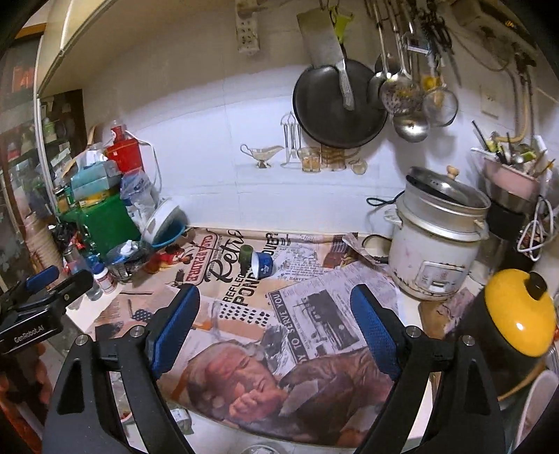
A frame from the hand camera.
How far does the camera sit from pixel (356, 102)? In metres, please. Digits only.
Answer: 0.392
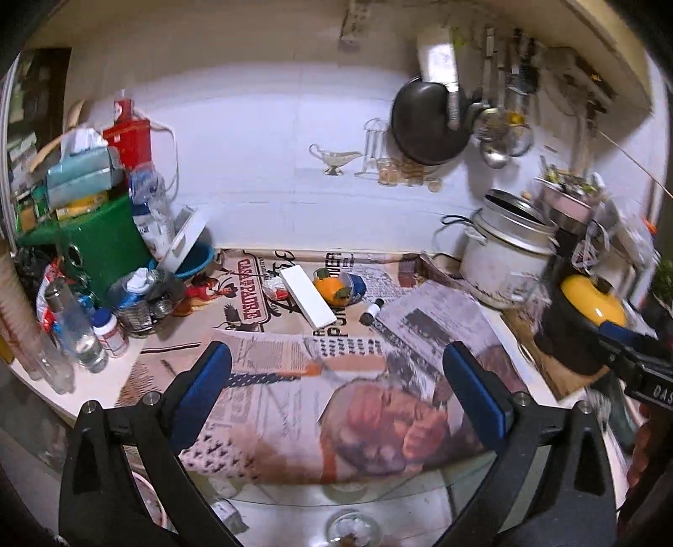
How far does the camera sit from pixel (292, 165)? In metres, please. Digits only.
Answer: 0.602
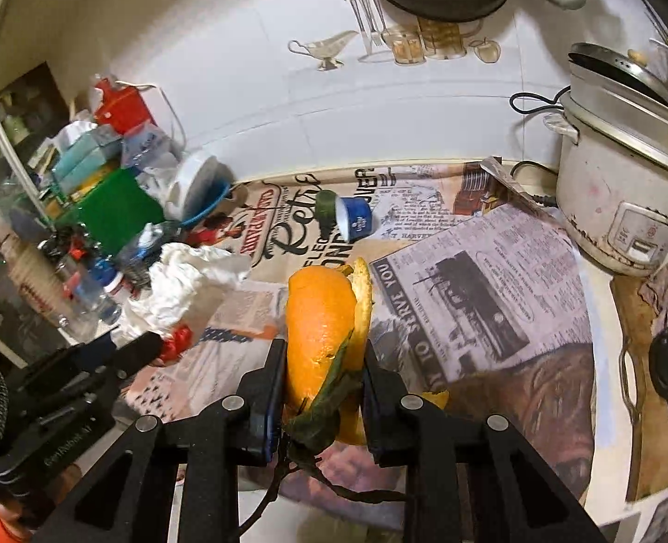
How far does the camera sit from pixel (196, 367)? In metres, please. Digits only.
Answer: 0.367
